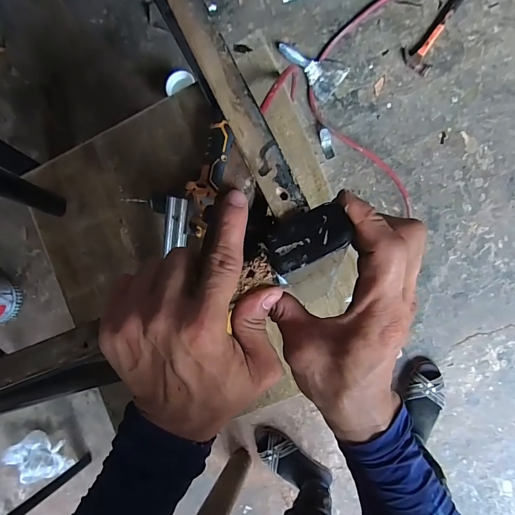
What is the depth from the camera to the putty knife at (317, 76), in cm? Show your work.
Edge pixels: (276, 43), (343, 82)
Physical size across the line of sight ~ 23.8 cm
Size in pixels = sqrt((343 - 276)**2 + (82 - 43)**2) = 78 px
Focal length ~ 360 px
Depth = focal length * physical size / size in pixels = 360 * 23.8 / 78 = 109.8 cm
